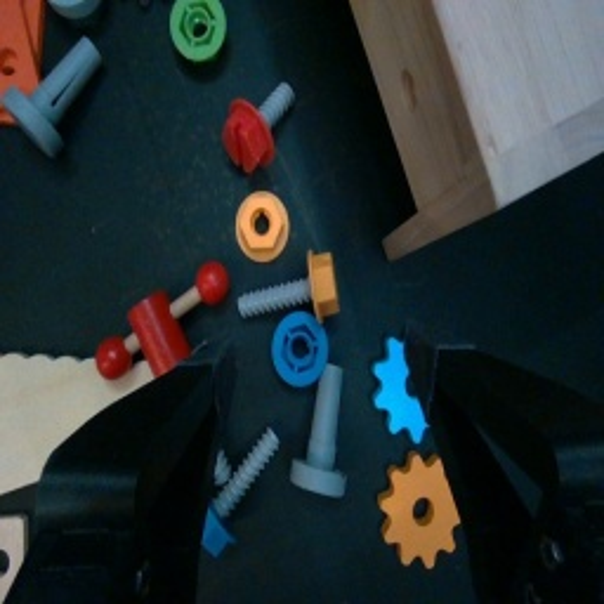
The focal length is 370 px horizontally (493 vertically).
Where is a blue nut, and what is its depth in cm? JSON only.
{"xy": [298, 350], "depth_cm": 23.4}
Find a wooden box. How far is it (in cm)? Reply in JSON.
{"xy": [508, 95], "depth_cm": 11.6}
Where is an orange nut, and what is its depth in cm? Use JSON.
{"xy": [263, 227], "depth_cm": 24.1}
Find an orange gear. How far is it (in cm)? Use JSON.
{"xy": [421, 508], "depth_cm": 24.0}
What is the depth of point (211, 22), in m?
0.23
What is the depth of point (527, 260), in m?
0.25
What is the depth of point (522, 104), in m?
0.12
